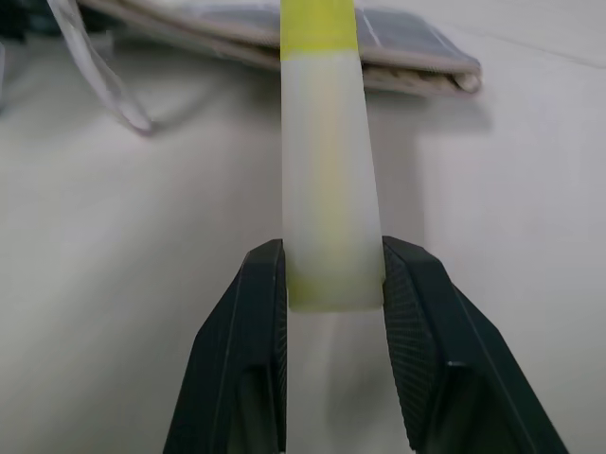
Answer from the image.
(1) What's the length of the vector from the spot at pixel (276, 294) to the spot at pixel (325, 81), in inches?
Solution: 2.4 in
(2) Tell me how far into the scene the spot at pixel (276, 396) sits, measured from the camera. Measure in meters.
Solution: 0.061 m
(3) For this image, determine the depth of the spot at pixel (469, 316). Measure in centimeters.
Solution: 6.4 cm
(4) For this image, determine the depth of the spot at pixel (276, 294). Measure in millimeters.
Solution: 69 mm
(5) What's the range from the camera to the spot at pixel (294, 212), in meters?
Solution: 0.090 m
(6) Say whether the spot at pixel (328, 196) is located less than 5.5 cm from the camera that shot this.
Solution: No
